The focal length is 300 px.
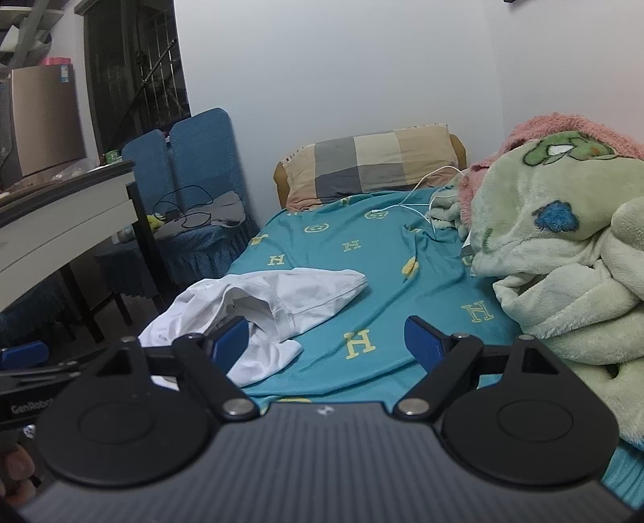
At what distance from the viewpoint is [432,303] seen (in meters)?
0.463

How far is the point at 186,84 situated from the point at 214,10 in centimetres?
44.0

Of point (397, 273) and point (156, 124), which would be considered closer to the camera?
point (397, 273)

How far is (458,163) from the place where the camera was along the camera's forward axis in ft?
3.712

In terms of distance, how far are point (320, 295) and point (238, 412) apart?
1.392ft

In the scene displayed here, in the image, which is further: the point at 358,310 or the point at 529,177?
the point at 358,310

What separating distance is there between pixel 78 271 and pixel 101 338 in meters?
0.460

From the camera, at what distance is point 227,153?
4.497 feet

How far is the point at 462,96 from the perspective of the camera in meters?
1.150

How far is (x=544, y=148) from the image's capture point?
0.369 m

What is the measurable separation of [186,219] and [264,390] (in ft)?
3.563

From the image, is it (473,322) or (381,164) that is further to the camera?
(381,164)

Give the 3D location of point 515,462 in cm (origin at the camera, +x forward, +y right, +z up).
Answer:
(3.5, 3.3, -3.8)

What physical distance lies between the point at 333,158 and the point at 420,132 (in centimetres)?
37.0

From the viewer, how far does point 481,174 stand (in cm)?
58.2

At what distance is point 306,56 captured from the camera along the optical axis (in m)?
1.174

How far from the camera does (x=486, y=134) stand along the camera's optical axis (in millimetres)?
1198

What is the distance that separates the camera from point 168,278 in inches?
36.74

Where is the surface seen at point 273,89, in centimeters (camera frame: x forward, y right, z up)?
(125.5, -25.4, 74.9)

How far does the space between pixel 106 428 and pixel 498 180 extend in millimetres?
521

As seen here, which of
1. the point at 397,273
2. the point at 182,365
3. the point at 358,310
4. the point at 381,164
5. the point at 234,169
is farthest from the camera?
the point at 234,169

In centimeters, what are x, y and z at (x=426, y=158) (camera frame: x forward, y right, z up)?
(106.6, 37.7, 34.4)

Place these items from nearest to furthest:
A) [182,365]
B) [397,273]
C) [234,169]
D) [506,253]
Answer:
1. [182,365]
2. [506,253]
3. [397,273]
4. [234,169]
